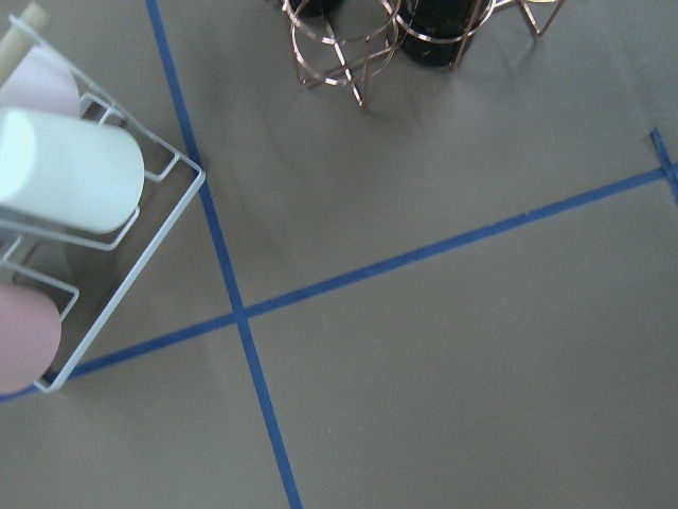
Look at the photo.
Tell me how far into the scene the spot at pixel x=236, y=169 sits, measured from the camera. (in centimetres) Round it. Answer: It's roughly 45 cm from the lens.
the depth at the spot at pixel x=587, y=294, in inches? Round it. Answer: 17 in from the camera.
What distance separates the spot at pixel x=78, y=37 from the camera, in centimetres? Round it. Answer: Roughly 46 cm.
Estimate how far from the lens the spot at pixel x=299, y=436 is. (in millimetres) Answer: About 417 mm.
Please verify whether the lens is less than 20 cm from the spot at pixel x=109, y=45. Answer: No
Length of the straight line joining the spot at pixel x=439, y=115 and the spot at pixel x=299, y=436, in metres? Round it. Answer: roughly 0.31 m
